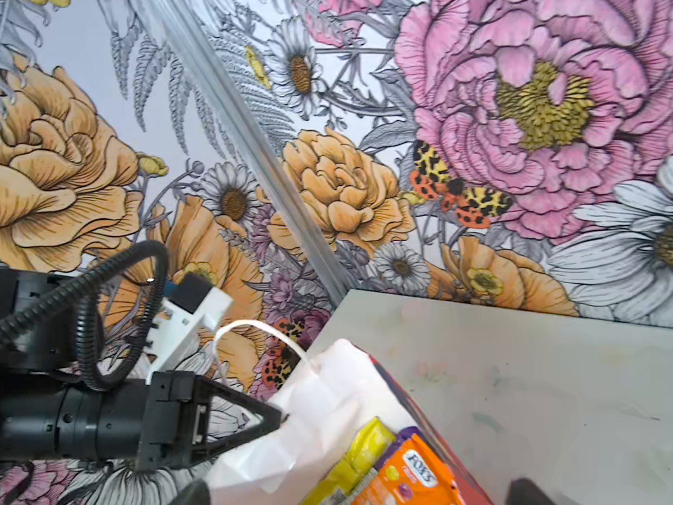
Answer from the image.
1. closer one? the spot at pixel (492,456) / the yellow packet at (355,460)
the yellow packet at (355,460)
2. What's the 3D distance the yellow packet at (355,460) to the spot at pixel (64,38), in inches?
~24.5 inches
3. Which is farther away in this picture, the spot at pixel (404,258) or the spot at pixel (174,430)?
the spot at pixel (404,258)
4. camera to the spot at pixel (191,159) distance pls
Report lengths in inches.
~25.8 inches
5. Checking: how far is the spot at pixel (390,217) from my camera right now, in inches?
~25.7 inches
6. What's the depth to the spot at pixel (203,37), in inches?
~25.2 inches
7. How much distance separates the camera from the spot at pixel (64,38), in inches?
~21.2 inches
